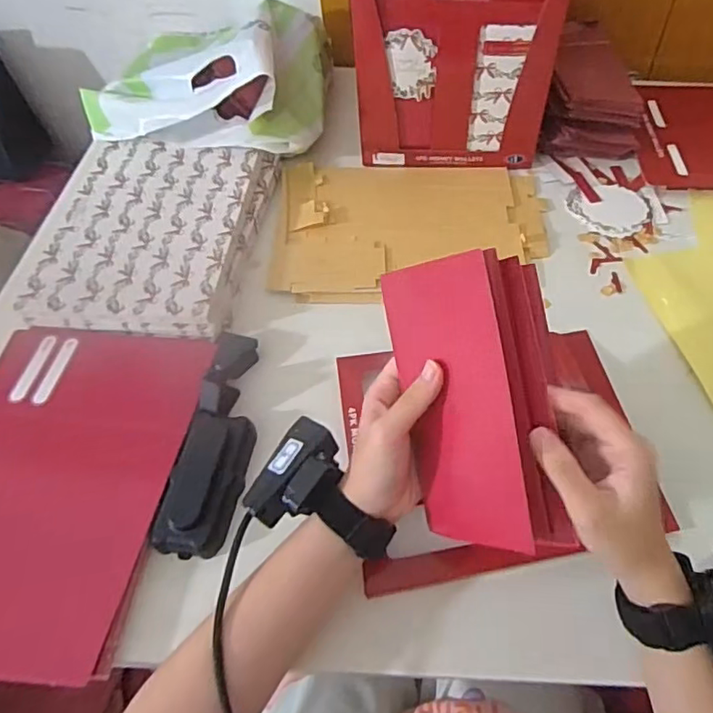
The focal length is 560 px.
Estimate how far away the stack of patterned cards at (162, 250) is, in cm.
57.7
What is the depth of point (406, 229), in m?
0.60
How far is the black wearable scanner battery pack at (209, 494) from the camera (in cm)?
43.2
